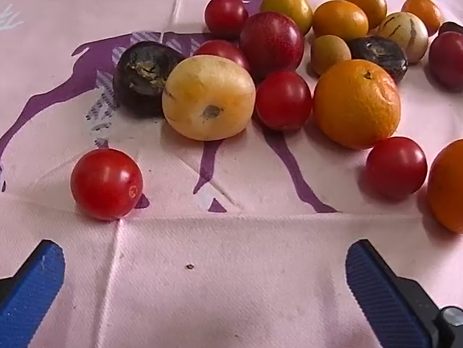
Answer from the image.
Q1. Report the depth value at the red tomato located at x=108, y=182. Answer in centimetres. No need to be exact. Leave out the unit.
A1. 13

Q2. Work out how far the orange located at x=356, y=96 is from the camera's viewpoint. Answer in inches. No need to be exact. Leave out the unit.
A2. 6

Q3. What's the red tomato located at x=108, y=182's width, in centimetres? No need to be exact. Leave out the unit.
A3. 3

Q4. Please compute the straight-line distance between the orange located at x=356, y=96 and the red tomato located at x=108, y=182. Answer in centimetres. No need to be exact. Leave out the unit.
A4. 11

